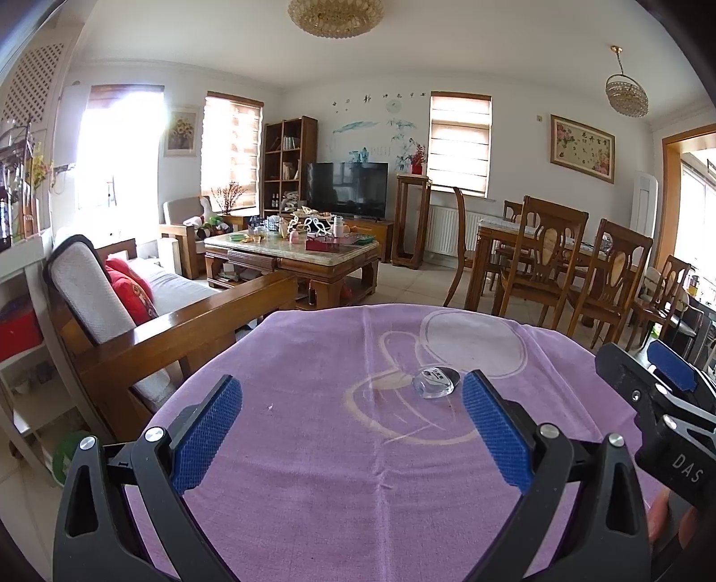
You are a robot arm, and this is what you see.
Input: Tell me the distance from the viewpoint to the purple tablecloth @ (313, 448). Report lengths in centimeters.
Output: 20.6 centimeters.
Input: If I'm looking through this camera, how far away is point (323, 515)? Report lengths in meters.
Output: That's 0.148 meters.
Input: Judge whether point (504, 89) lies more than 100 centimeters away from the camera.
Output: yes
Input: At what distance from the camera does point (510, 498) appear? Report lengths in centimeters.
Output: Roughly 15.0 centimeters from the viewpoint.
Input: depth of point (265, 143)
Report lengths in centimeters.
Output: Approximately 379.6 centimeters.
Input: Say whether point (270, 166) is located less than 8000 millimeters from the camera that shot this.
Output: yes
